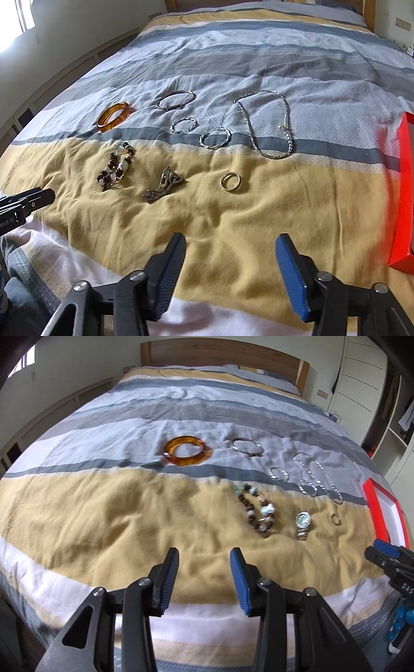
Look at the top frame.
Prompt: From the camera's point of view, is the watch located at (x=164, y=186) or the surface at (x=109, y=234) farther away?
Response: The watch located at (x=164, y=186)

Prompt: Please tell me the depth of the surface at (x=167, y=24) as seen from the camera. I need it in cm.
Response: Around 116.9 cm

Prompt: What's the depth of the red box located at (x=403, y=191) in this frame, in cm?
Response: Around 13.2 cm

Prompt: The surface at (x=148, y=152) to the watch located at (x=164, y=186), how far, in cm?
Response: Around 6.5 cm

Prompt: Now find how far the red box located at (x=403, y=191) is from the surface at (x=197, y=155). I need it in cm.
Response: Around 23.8 cm

